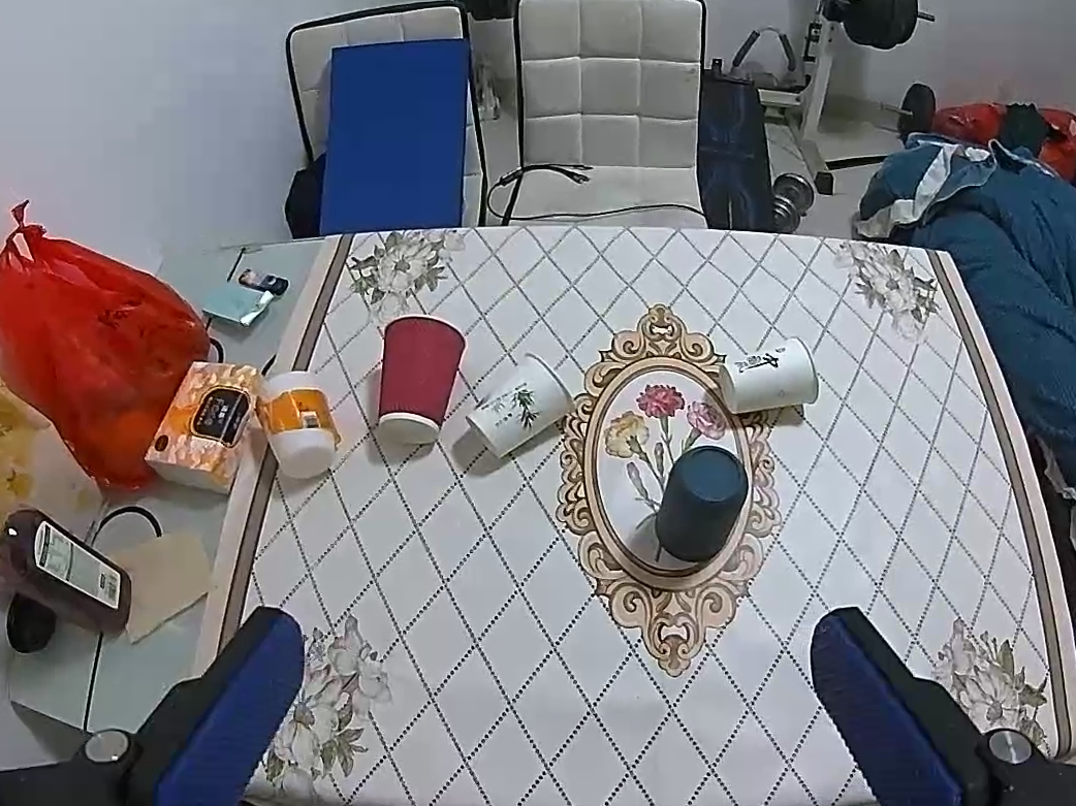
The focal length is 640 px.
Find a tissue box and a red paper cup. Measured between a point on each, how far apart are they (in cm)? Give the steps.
Tissue box: pixel (207, 423), depth ≈ 60.2 cm
Red paper cup: pixel (418, 381), depth ≈ 60.7 cm
Difference in the image plane ≈ 23.9 cm
Depth difference = 60.7 − 60.2 = 0.5 cm
Straight-line distance = √(difference in the image plane² + depth difference²) = √(23.9² + 0.5²) = 23.9 cm
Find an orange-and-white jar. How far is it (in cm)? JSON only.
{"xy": [299, 420], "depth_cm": 58.6}
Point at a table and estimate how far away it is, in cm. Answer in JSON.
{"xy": [445, 552], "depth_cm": 57.5}
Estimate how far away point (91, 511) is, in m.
0.588
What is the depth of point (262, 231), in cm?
116.0
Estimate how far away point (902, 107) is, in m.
2.160
